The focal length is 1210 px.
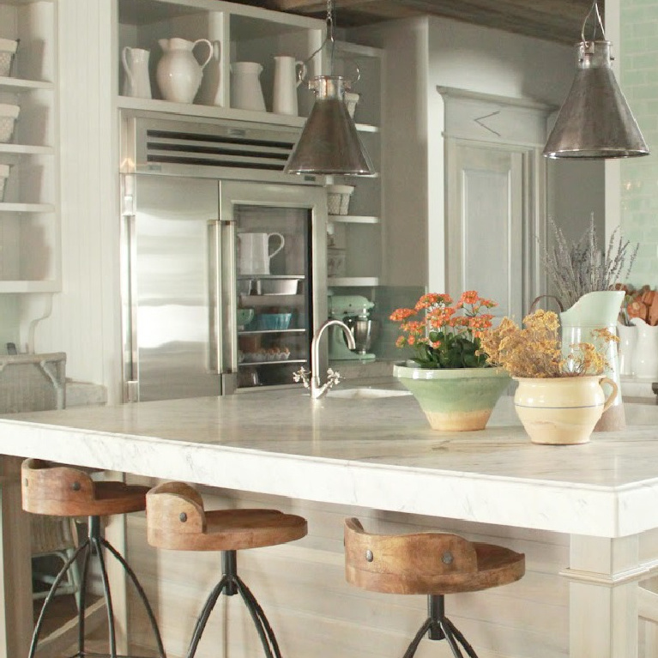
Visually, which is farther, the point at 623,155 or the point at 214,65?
the point at 214,65

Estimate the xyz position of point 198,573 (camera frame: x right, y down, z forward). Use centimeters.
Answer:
(-40, 74, 367)

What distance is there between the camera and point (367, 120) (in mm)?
6551

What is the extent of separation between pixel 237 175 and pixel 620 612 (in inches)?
139

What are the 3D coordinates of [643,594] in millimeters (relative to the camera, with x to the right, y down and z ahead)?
(675, 570, 2586)

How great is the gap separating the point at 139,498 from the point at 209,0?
282 cm

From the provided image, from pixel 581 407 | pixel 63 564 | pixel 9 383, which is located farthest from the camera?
pixel 63 564

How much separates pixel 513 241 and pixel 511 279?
0.23 metres

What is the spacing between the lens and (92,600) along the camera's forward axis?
5.09 meters

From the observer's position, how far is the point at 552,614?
2812 millimetres

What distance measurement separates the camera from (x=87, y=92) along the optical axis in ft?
16.9

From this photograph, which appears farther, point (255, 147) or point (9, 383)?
point (255, 147)

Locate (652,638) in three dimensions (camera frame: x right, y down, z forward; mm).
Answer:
(736, 705, 2744)

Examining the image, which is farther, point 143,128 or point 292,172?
point 143,128

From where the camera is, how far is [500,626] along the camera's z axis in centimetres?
292

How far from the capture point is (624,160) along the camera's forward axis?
5367mm

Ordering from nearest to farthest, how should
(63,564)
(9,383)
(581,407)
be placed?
(581,407), (9,383), (63,564)

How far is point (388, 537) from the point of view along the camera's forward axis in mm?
2494

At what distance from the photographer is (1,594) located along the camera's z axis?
370 centimetres

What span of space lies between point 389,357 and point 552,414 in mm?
3724

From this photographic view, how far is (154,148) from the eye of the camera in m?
5.17

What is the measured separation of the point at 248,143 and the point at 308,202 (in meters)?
0.44

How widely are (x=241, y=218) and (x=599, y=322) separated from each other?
108 inches
